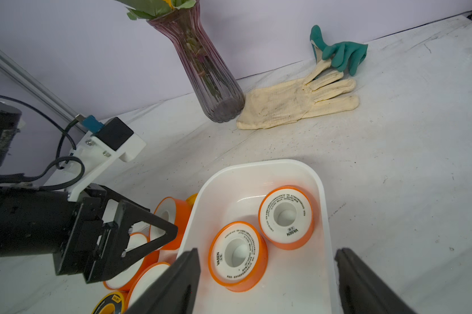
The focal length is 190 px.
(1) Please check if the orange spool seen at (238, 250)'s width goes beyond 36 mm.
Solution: yes
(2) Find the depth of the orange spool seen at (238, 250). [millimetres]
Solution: The orange spool seen at (238, 250) lies at roughly 250 mm from the camera.
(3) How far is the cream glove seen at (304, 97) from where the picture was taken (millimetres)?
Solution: From the viewpoint of this photo, the cream glove seen at (304, 97) is 400 mm away.
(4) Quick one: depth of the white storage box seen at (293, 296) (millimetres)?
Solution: From the lens, the white storage box seen at (293, 296) is about 212 mm away.
